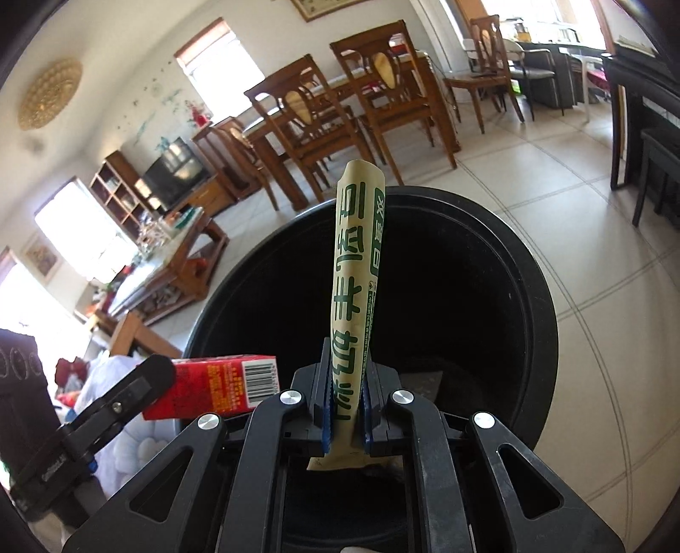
The coffee table located at x=170, y=264 lies at roughly 1.6 m from the camera.
Looking at the point at x=131, y=259 and the tall yellow-green wrapper located at x=355, y=272, the one further back is the point at x=131, y=259.
Looking at the point at x=278, y=337 and the point at x=497, y=135, what sits nearer the lens is the point at x=278, y=337.
The segment joining the coffee table located at x=170, y=264 and the tall yellow-green wrapper located at x=355, y=272 has a length of 2.0 m.
In camera coordinates, the point at x=499, y=90 has a depth of 1.7 m.
Of the two, the point at x=253, y=131 and the point at x=350, y=241, the one nearest the camera is the point at x=350, y=241.
